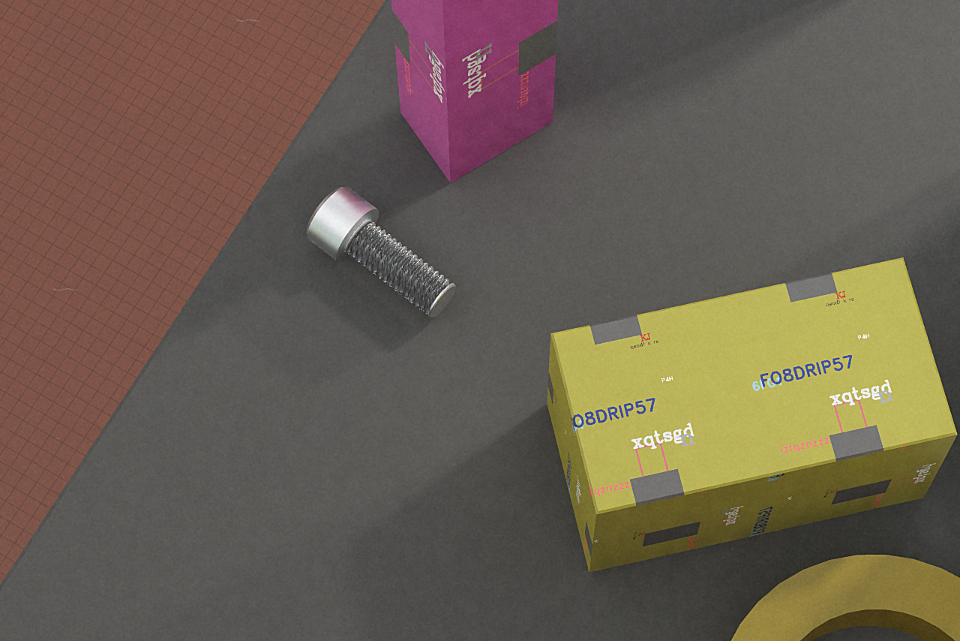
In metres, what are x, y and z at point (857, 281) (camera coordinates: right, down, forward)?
(0.130, -0.013, 0.900)

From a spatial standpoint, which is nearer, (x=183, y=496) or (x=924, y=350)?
(x=924, y=350)

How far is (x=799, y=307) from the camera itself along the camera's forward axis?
35.32 inches

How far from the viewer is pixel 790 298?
898 millimetres

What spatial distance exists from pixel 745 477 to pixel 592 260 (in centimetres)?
14.1

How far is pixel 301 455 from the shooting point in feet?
3.148

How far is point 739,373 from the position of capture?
0.889m

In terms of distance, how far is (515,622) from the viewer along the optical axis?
93.7 cm

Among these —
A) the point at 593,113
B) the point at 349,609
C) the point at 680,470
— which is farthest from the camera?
the point at 593,113

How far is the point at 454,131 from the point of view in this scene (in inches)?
37.64

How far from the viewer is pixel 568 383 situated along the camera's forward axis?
0.888m

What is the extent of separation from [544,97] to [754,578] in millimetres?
196

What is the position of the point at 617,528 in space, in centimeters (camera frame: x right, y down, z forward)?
(4.7, 7.1, 89.5)

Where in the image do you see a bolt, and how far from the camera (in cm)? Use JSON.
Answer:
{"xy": [376, 250], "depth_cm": 96.8}

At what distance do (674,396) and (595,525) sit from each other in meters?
0.051

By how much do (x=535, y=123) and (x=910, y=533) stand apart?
0.688 ft

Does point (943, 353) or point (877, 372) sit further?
point (943, 353)

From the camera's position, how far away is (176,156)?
68.39 inches
